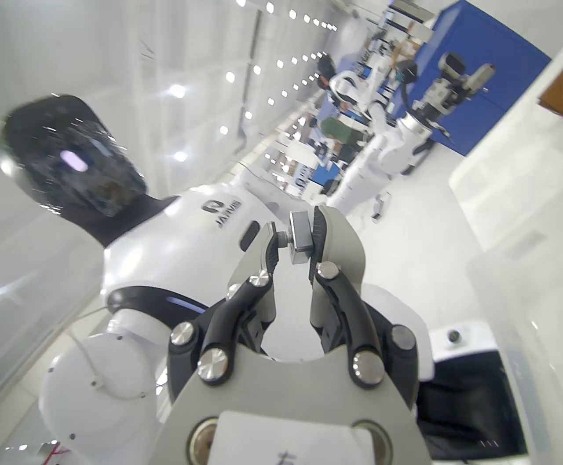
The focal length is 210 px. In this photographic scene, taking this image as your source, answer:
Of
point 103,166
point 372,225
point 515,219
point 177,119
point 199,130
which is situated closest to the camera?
point 103,166

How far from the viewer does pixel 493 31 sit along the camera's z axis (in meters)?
0.91

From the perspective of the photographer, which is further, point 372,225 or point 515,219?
point 372,225

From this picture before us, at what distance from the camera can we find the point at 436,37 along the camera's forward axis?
1090 mm

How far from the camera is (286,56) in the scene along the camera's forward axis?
5820mm

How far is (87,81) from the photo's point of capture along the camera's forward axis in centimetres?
234.4

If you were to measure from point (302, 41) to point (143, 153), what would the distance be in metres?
5.74

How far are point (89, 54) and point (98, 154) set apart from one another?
339.0cm

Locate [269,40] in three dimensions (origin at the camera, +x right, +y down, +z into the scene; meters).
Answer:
(-0.442, -4.415, 4.915)

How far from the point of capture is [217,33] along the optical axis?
12.195 feet

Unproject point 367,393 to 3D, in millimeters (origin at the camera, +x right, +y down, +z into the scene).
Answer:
(21, 44, 53)

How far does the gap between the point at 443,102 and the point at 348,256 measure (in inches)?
20.31

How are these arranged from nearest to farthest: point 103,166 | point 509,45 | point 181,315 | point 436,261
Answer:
point 181,315 < point 103,166 < point 509,45 < point 436,261

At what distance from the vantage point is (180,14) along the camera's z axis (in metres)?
2.94

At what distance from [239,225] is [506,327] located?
0.44 metres

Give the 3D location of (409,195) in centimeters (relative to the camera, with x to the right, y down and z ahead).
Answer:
(133.4, -30.3, 229.9)

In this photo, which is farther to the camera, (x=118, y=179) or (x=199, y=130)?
(x=199, y=130)

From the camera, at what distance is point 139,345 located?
272mm

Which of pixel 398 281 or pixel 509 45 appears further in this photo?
pixel 398 281

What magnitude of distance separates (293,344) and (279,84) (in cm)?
736.6

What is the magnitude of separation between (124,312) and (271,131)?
708.7cm

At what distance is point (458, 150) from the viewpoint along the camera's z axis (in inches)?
50.77

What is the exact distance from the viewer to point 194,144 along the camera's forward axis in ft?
14.58
